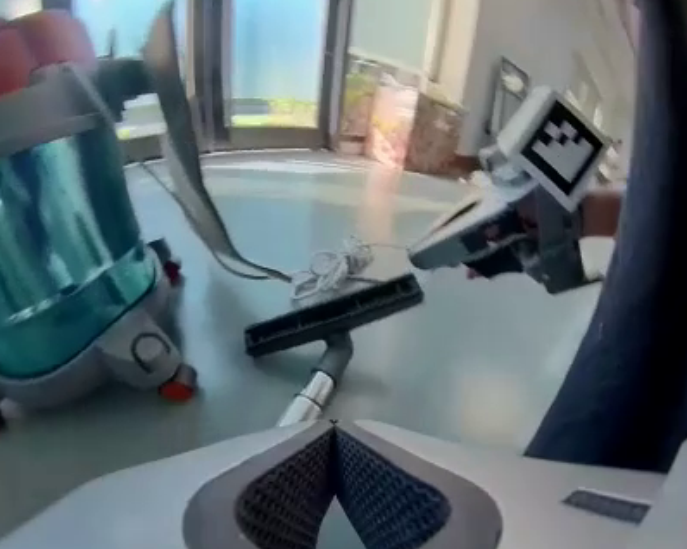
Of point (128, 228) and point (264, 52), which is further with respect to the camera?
point (264, 52)

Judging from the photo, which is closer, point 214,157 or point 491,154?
point 491,154

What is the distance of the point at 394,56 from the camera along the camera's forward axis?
164.2 cm

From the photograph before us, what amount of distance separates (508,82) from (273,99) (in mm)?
1943

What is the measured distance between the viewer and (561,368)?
1.424 ft

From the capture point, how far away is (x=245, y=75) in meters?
1.235

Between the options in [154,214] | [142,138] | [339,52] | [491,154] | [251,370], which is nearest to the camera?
[491,154]

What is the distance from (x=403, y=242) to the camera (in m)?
0.754

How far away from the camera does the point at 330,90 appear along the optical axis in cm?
152.7

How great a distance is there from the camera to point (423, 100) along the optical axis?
55.78 inches

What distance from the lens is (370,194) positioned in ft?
3.583

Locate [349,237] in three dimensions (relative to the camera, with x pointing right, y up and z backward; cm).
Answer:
(1.7, 10.4, -72.4)

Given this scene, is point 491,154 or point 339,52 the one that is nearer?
point 491,154

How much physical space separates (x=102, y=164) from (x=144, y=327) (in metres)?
0.184

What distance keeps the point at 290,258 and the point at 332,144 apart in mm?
1451

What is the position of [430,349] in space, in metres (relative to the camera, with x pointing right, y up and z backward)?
(0.154, -0.130, -0.435)

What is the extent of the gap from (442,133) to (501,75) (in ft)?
3.293

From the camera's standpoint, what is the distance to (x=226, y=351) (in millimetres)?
365

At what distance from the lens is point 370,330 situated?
452 mm

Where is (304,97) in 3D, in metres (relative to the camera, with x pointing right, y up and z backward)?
(-0.234, 1.138, -1.495)

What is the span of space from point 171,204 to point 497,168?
923 millimetres

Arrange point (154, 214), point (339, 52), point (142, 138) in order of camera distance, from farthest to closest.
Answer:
1. point (339, 52)
2. point (142, 138)
3. point (154, 214)

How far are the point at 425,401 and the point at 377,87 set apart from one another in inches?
74.19
